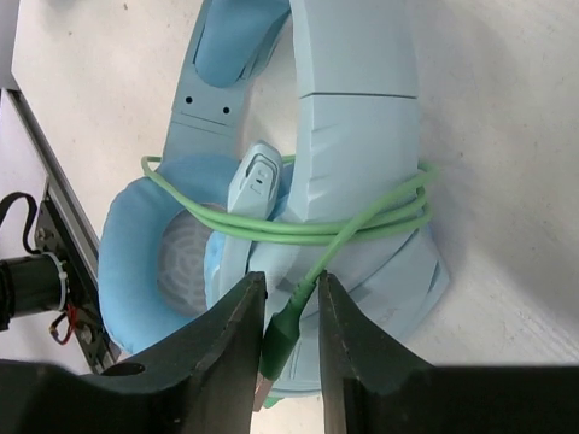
To come at the headphones at (168, 267) from its side facing the gripper, should you approach it from its right or left, in the camera's view?
right
After a pan to centre the headphones at (168, 267) that goes twice as far as needed, on which side of centre does the headphones at (168, 267) end up, right or left?
right
